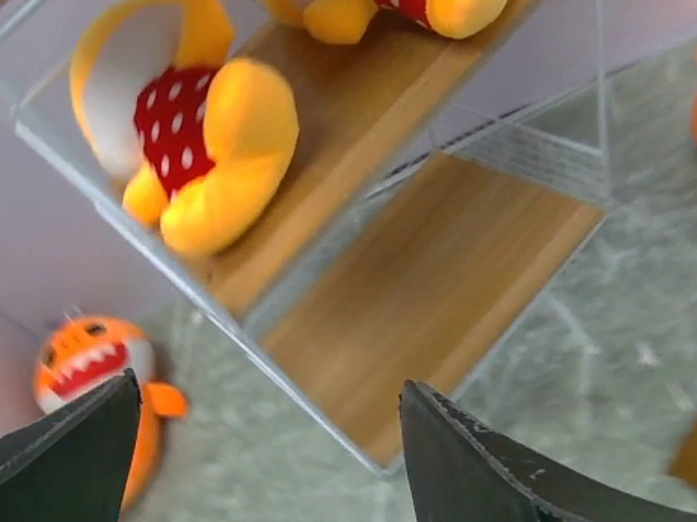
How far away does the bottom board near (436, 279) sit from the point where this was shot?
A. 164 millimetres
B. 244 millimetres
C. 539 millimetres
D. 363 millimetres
C
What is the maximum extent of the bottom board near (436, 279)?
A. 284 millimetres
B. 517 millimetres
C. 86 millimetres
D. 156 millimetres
A
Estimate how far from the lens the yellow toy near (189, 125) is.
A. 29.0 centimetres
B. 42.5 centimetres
A
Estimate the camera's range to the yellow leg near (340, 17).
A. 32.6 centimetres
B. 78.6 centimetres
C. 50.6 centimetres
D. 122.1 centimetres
A
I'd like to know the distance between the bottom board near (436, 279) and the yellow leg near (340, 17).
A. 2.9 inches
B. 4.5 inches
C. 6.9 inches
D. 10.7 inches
D
